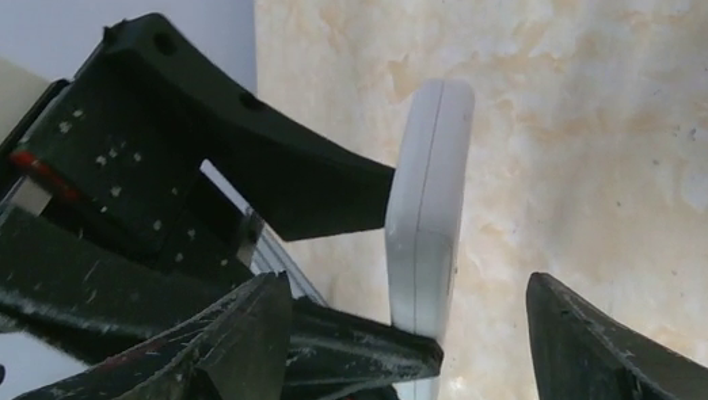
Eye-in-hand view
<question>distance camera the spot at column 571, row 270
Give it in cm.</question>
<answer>approx. 26.6 centimeters</answer>
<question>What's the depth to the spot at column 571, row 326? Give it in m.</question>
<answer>approx. 0.100 meters</answer>
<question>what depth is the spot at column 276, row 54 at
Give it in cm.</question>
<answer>approx. 60.3 centimeters</answer>
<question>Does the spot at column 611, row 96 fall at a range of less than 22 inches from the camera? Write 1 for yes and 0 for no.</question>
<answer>1</answer>
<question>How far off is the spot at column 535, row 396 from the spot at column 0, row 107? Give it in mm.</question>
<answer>approx. 267 millimeters</answer>
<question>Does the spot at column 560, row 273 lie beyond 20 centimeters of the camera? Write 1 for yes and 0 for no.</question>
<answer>1</answer>
